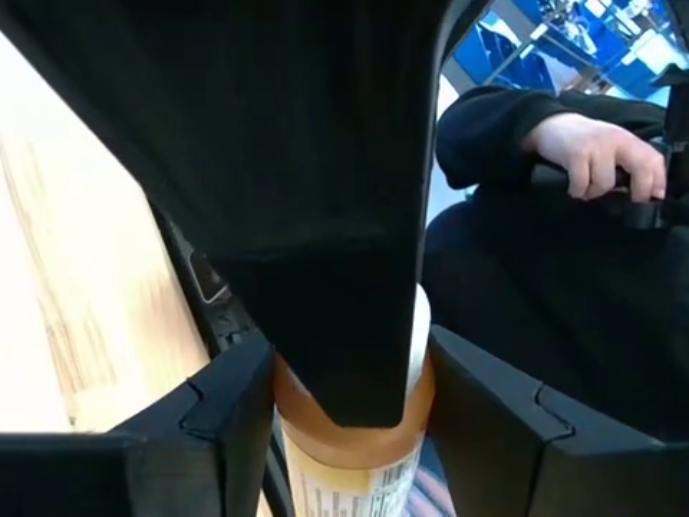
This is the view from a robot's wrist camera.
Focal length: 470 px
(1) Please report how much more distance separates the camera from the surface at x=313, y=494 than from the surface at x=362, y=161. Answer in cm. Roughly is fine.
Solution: Something like 5 centimeters.
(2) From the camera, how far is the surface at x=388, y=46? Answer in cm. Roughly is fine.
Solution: Around 4 centimeters.
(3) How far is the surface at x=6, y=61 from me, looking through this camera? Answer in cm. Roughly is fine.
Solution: 36 centimeters or so.
